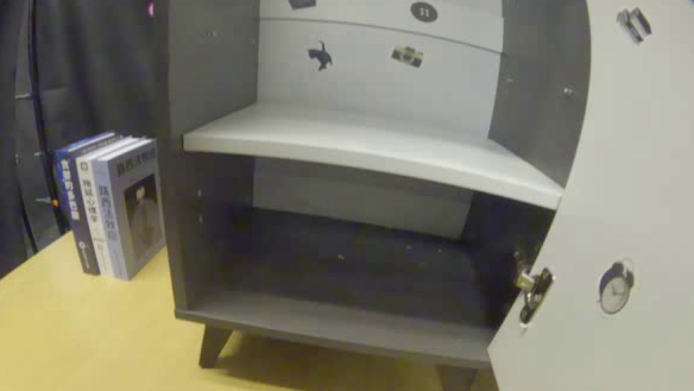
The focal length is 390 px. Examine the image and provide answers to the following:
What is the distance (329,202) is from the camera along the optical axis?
0.613 metres

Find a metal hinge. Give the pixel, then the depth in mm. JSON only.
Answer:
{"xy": [532, 284], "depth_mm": 306}

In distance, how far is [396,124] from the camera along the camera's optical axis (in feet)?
1.651

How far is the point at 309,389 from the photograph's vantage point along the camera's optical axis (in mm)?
386

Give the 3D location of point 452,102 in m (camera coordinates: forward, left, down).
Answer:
(0.564, -0.161, -0.167)

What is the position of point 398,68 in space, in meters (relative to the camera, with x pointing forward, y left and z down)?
(0.553, -0.084, -0.220)

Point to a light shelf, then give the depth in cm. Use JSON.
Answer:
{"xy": [371, 151], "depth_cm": 31.6}

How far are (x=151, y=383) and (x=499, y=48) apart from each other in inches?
28.07

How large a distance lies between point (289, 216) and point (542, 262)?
38.1 cm

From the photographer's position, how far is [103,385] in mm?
335

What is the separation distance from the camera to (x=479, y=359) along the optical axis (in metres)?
0.334

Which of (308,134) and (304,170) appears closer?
(308,134)

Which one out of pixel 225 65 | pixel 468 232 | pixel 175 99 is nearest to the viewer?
pixel 175 99

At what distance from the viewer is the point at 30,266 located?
554mm

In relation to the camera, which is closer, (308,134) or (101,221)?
(308,134)

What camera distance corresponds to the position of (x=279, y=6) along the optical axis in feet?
1.714

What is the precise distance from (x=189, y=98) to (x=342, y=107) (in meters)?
0.291

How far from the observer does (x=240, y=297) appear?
375mm
